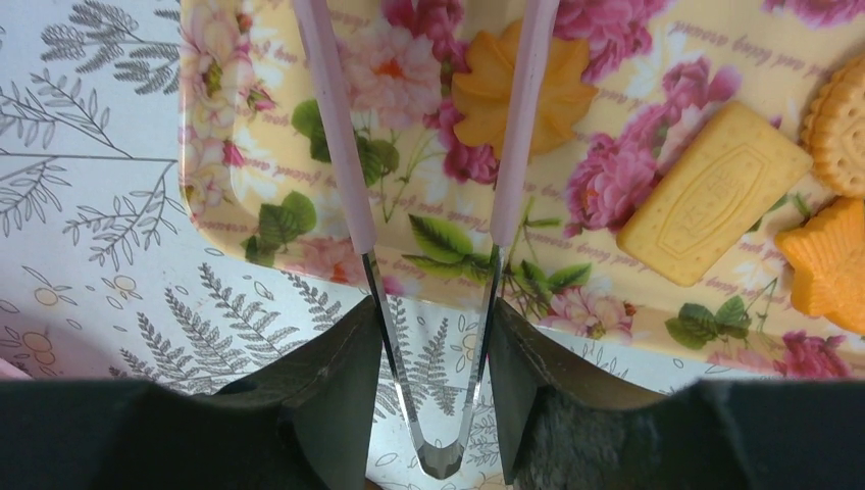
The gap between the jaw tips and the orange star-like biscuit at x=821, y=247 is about 0.130m.
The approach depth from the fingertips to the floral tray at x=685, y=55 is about 0.049m.
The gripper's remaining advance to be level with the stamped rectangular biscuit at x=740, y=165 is 0.026m.
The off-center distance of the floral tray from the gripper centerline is 0.076m to the right.
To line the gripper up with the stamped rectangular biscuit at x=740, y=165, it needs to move 0.096m to the right.
